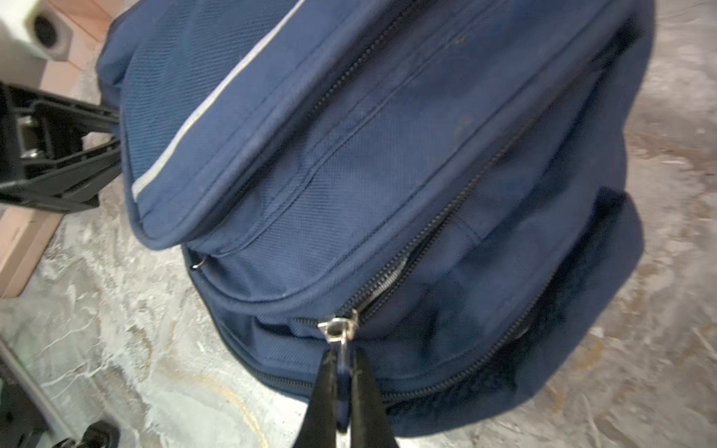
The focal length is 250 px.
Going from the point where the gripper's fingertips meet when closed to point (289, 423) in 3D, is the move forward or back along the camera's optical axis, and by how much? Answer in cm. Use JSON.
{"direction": "forward", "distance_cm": 8.9}

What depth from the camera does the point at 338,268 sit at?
86 millimetres

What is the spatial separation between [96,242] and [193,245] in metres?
0.32

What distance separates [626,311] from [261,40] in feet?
0.73

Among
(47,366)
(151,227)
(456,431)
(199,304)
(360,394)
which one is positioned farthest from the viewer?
(47,366)

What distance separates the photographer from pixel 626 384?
5.31 inches

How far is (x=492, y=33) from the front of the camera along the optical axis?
0.258 feet

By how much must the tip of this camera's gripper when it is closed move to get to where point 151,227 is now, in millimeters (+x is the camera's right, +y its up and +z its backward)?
(-77, 47, -9)

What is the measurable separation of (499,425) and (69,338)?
42.2 cm

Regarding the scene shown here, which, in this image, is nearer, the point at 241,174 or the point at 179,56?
the point at 241,174

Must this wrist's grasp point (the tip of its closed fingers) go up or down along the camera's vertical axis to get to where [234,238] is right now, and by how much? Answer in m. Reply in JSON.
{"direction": "up", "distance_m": 0.043}

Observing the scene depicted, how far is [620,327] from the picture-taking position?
0.464 feet

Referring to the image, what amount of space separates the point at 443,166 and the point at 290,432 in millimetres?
203

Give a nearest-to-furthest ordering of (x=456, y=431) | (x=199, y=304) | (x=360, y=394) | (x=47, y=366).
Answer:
(x=360, y=394), (x=456, y=431), (x=199, y=304), (x=47, y=366)

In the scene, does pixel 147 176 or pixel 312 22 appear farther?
pixel 147 176

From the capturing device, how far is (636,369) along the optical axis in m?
0.14

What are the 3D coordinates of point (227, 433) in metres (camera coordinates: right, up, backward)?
(-0.088, -0.157, -0.196)

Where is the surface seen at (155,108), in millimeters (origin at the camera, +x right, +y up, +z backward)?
(-80, 44, -108)

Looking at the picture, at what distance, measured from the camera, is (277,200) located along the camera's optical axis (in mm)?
91

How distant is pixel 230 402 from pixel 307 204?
0.20m

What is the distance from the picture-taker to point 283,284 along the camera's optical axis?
3.72 inches

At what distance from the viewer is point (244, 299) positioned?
0.342 ft

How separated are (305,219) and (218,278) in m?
0.05

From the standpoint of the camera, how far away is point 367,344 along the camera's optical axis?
104 millimetres

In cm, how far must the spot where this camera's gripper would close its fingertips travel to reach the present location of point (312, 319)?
1.8

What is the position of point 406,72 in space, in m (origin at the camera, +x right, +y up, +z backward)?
(0.021, 0.043, -0.079)

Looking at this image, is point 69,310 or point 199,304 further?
point 69,310
